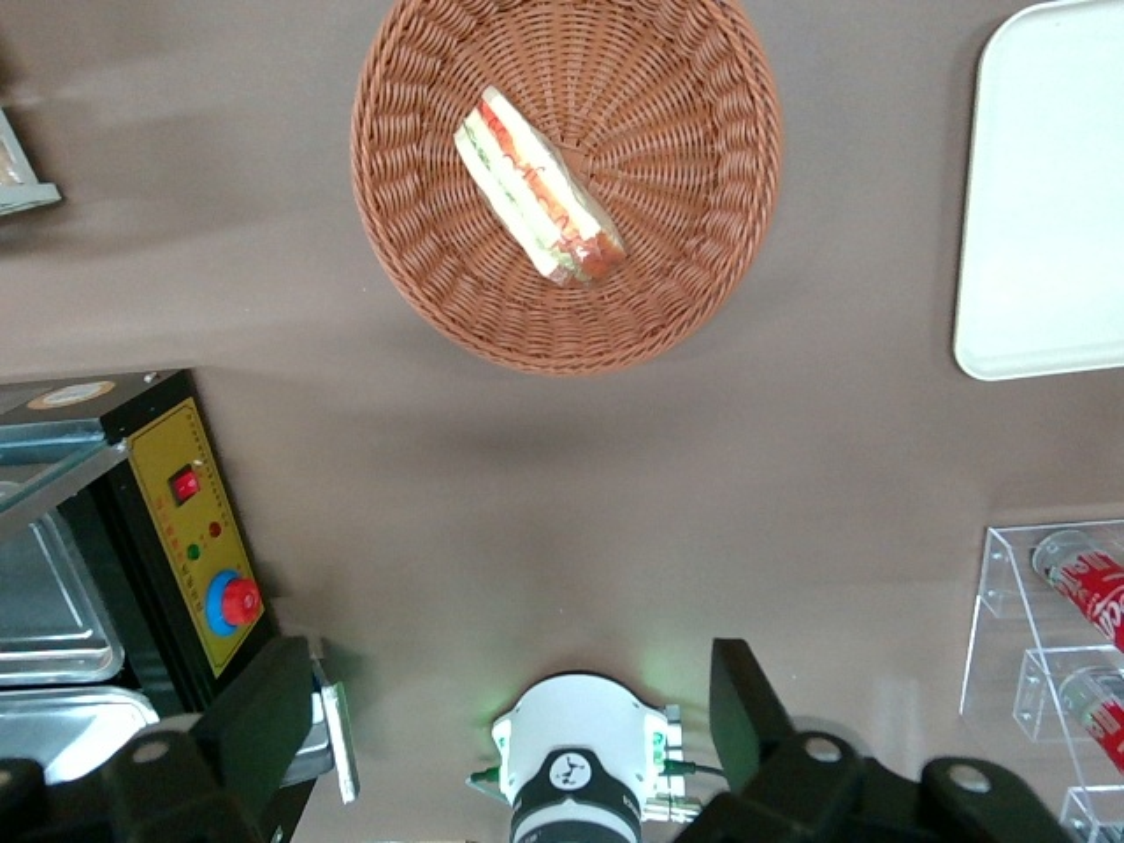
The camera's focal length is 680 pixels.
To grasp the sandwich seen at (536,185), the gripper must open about 5.4 centimetres.
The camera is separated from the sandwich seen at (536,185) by 43.0 centimetres.
